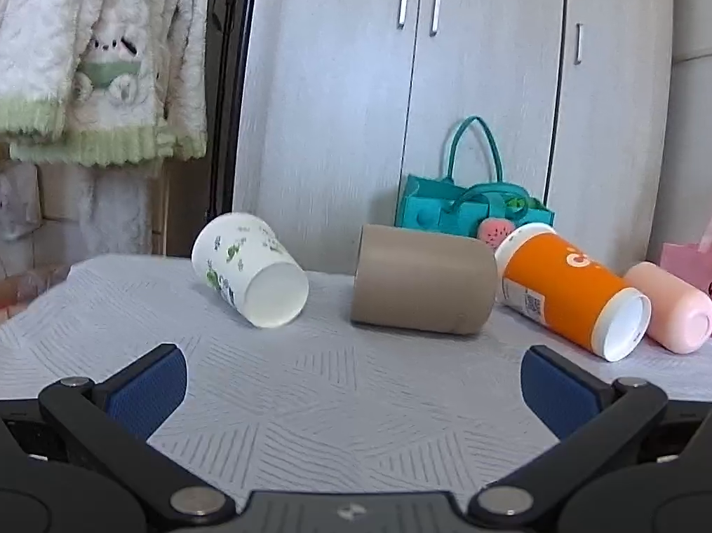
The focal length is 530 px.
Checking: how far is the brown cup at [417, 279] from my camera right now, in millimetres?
371

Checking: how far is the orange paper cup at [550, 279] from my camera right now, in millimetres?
409

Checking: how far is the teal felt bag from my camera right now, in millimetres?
917

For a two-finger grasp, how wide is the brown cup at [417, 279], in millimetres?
73

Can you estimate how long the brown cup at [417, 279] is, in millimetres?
104

